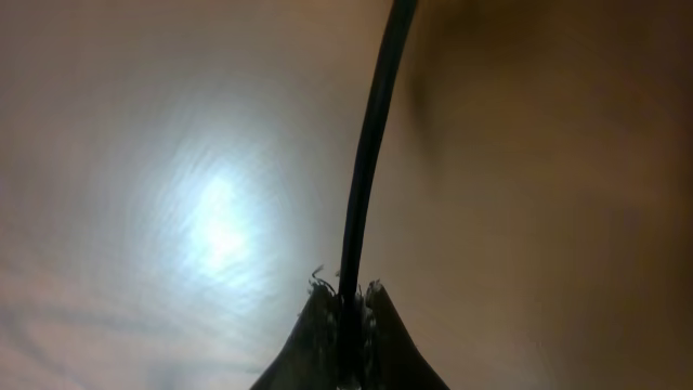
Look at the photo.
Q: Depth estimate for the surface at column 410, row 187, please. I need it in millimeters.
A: 184
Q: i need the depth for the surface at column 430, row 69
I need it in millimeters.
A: 165
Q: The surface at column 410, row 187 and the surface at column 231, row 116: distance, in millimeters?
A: 97
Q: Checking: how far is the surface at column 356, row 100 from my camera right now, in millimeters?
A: 169
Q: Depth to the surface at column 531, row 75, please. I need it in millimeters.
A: 166
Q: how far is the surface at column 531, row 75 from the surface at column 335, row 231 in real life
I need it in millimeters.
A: 124
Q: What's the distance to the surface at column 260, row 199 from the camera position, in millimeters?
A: 186
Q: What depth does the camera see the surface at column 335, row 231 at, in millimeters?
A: 192
